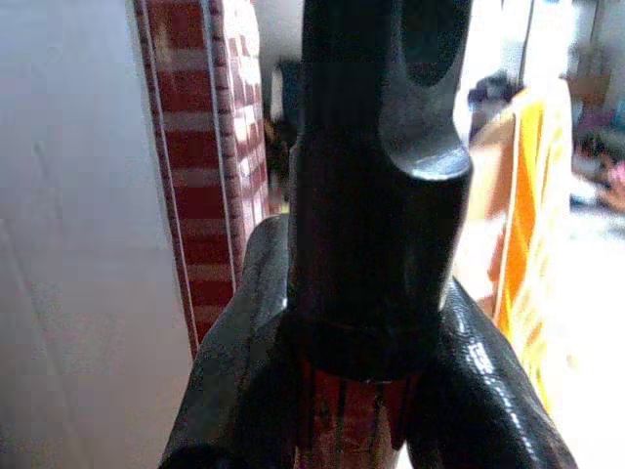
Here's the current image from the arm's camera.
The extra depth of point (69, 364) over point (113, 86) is 133 millimetres.
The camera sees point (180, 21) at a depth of 314 millimetres.
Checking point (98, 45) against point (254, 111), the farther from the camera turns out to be point (254, 111).
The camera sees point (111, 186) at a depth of 385 millimetres.
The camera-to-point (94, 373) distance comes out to 481 millimetres.
